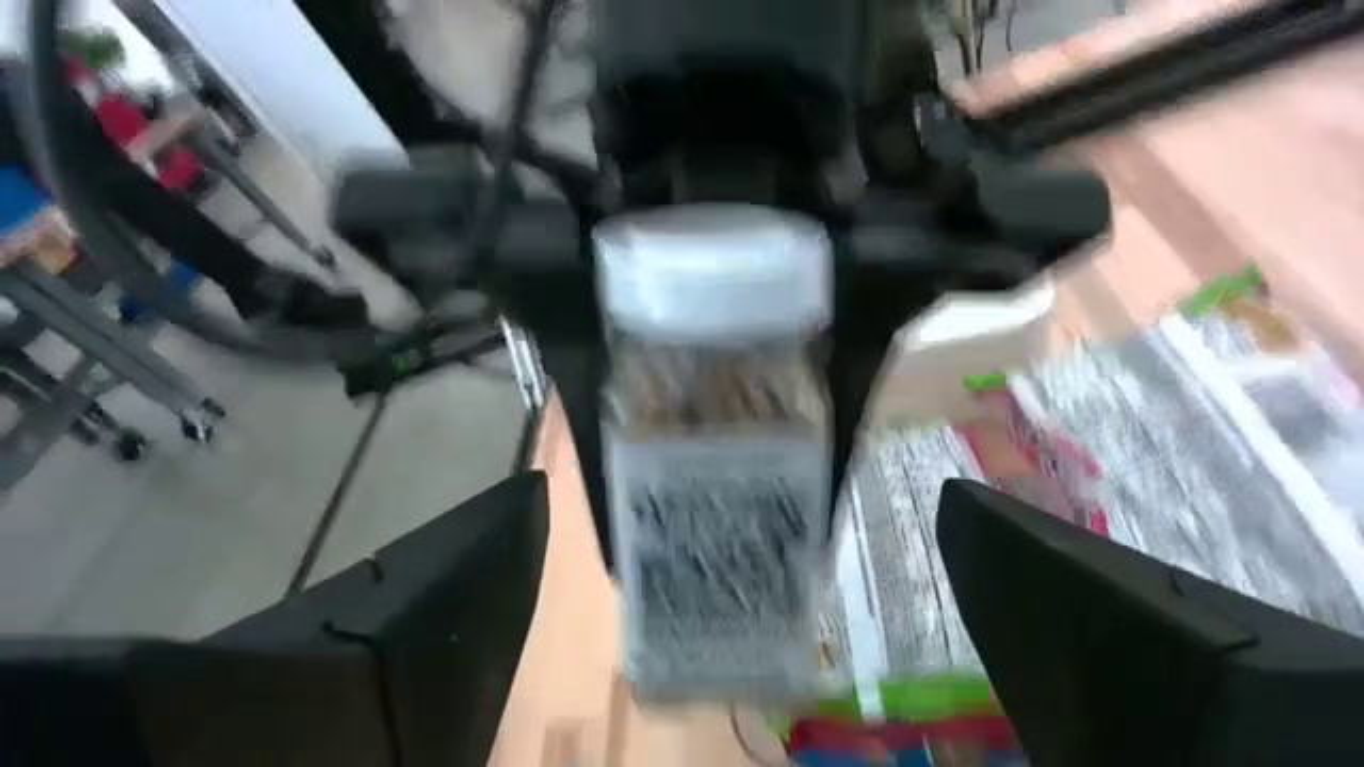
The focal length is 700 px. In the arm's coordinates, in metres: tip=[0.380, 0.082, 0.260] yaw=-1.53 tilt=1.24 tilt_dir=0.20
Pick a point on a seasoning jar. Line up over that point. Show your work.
Seasoning jar: pixel (712, 269)
Where the gripper would land: below the picture
Error right in the picture ≈ 0.004 m
Error up in the picture ≈ 0.029 m
Picture right, in the arm's axes = (cos(yaw), sin(yaw)) = (cos(-1.53), sin(-1.53)) = (0.041, -0.999)
Picture up, in the arm's axes = (-sin(yaw), cos(yaw)) = (0.999, 0.041)
Move = error right × picture right + error up × picture up = 0.004 × (0.041, -0.999) + 0.029 × (0.999, 0.041) = (0.029, -0.003) m
Goal = tip + move = (0.380, 0.082) + (0.029, -0.003) = (0.409, 0.079) m
Length of the move = √(0.029² + (-0.003)²) = 0.029 m
Lined up before moving (within 0.02 m)? 0.029 ≥ 0.02, so no
